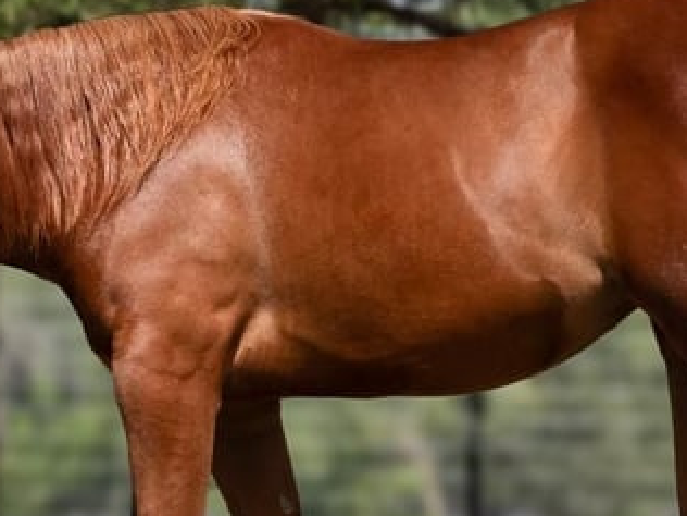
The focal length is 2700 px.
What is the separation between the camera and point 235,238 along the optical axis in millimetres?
7057

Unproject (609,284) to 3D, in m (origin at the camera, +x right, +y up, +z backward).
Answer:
(0.68, -0.07, -6.89)

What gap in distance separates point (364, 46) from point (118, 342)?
1.05m

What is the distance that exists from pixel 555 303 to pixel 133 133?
1213 millimetres

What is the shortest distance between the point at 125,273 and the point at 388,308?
696mm

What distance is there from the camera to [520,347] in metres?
7.05

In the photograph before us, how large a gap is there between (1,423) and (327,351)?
47.4ft

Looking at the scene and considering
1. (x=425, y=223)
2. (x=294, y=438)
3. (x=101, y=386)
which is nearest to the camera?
(x=425, y=223)

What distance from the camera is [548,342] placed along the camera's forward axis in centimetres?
704

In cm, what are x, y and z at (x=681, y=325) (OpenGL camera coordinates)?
(84, -17, -670)

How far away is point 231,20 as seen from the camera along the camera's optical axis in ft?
24.3

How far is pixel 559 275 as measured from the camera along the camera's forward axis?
688 centimetres

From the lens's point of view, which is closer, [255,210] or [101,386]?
[255,210]

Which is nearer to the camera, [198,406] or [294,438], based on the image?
[198,406]

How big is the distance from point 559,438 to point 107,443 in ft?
15.0

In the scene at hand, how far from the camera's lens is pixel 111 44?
24.0 feet

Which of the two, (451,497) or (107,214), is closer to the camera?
(107,214)

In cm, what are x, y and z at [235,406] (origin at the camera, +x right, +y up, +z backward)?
(-29, -40, -740)

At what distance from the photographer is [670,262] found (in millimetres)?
6670

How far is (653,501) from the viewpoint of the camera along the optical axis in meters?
21.2

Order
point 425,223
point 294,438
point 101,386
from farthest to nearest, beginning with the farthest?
point 294,438
point 101,386
point 425,223

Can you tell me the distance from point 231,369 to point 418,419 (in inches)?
760

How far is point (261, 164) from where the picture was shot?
7.11 m
